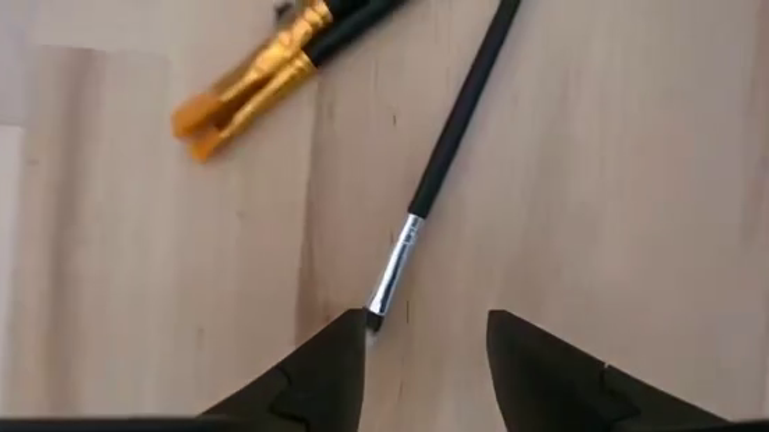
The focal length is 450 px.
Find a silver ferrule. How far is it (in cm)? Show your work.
Pixel: (386, 290)
Edge pixels: (375, 312), (418, 217)
Span in pixels = sqrt((418 - 375)**2 + (312 - 217)**2) = 104 px
Real span ~ 3.2 cm
Distance from the camera = focal length * real span / span in pixels = 450 * 3.2 / 104 = 13.8 cm
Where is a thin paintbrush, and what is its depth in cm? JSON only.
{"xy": [498, 32], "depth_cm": 13.6}
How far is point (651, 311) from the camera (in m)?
0.137
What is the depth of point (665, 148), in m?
0.136
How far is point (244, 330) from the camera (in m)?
0.142
